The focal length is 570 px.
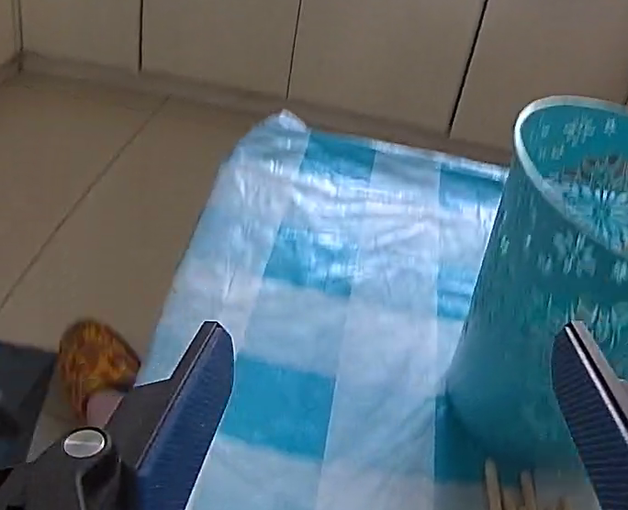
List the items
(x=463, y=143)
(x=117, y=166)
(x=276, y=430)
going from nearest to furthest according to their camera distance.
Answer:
(x=276, y=430), (x=117, y=166), (x=463, y=143)

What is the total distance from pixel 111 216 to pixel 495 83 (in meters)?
0.82

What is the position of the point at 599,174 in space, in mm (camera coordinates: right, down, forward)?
(148, -40, 266)

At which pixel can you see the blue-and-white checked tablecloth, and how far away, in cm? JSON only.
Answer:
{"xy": [302, 287], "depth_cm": 35.0}

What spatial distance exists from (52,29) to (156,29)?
0.984ft

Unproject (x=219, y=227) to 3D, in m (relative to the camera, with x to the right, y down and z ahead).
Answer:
(-0.063, -0.017, 0.375)

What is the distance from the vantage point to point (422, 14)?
1.04m

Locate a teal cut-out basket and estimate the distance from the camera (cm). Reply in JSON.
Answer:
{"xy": [614, 269], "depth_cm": 17.3}

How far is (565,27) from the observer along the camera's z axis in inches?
38.93

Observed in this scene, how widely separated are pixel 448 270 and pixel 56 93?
121.7 centimetres

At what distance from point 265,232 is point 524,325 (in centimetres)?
20.3

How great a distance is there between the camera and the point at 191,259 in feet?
1.16

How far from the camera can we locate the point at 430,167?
1.500 ft

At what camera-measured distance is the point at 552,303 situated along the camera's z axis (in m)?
0.20

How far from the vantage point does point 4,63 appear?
123.1 centimetres

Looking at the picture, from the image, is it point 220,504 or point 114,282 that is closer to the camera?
point 220,504

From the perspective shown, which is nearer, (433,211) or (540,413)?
(540,413)

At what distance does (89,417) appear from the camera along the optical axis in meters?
0.62

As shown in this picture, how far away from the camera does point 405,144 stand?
1.26 m
